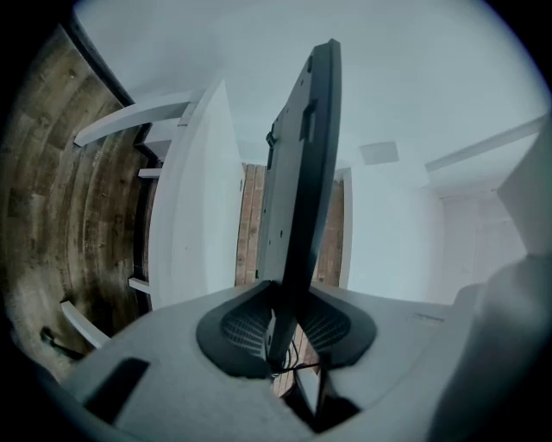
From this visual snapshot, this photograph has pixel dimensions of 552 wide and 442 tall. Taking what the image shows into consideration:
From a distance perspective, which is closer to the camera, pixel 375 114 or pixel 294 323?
pixel 294 323

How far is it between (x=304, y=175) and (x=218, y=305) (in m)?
0.09

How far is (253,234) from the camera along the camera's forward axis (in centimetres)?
76.4

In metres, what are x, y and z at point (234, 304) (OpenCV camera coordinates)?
(-0.025, 0.048, 0.064)

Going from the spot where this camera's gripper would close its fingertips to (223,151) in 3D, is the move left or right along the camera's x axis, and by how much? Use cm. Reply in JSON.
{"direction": "left", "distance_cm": 17.2}

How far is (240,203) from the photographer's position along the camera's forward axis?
73.8 cm

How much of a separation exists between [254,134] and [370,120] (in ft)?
2.08

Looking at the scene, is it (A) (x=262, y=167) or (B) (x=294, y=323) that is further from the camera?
(A) (x=262, y=167)

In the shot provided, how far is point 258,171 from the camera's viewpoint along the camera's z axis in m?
0.80

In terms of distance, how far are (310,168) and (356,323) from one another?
0.08 m

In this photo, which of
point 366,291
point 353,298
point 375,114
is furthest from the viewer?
point 366,291

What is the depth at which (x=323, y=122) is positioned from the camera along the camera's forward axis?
60 mm

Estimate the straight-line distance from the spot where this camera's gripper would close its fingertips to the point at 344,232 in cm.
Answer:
81.2

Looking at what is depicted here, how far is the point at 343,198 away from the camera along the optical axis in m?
0.89

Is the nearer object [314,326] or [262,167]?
[314,326]

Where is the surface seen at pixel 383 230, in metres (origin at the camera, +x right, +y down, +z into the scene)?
(0.721, 0.068, 0.747)

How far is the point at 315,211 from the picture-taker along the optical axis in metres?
0.07

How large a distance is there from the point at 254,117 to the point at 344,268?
1.02 m

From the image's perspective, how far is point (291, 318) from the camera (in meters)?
0.09

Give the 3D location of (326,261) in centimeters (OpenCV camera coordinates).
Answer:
(32.7, 27.7, 82.7)

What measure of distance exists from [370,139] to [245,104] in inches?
29.45

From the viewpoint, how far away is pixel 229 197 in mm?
501

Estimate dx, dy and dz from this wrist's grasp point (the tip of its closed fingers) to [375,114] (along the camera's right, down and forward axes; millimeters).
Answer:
(489, -592, 347)

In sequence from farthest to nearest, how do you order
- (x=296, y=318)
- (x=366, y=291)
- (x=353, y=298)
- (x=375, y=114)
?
1. (x=366, y=291)
2. (x=375, y=114)
3. (x=296, y=318)
4. (x=353, y=298)

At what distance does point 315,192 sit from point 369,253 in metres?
0.89

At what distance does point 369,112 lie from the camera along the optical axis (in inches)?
18.04

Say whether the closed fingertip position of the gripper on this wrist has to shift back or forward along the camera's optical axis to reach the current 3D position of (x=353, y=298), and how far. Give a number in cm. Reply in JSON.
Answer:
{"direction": "back", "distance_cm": 4.7}
